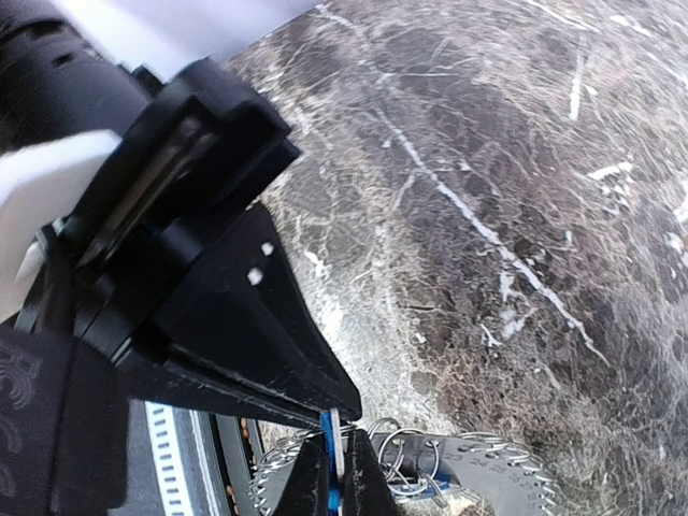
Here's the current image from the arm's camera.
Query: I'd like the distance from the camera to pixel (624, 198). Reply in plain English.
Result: From where the picture was taken, pixel (624, 198) is about 20.0 cm away.
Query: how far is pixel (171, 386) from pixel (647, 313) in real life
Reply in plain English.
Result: Pixel (647, 313) and pixel (171, 386) sit about 25.3 cm from each other.
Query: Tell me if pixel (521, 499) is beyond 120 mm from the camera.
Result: yes
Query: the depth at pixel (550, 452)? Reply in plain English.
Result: From the lens, pixel (550, 452) is about 17.1 cm away.
